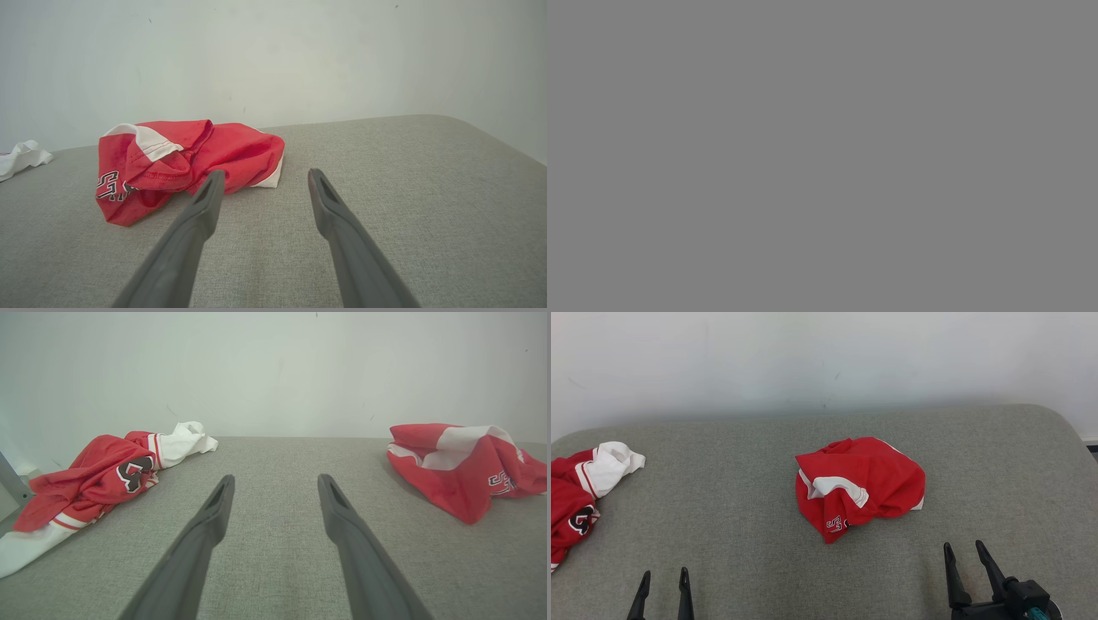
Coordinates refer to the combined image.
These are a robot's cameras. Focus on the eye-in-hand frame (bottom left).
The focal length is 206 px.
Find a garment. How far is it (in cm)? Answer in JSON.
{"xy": [465, 466], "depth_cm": 22.6}
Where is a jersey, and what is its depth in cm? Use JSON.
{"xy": [98, 478], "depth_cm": 24.4}
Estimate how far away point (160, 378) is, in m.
0.55
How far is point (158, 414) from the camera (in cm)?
60.0
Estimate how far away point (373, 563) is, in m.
0.06
